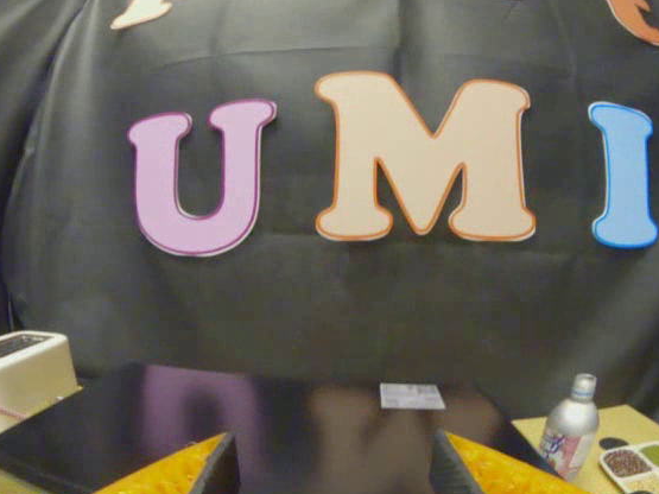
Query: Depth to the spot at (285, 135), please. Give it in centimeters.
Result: Maybe 60.7 centimeters.
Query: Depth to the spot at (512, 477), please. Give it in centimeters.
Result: Maybe 9.0 centimeters.
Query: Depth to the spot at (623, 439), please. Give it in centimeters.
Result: Maybe 41.2 centimeters.
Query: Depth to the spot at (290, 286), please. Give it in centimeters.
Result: Maybe 60.7 centimeters.
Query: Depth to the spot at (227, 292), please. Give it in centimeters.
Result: Maybe 62.3 centimeters.
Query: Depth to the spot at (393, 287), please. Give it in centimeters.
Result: Maybe 59.1 centimeters.
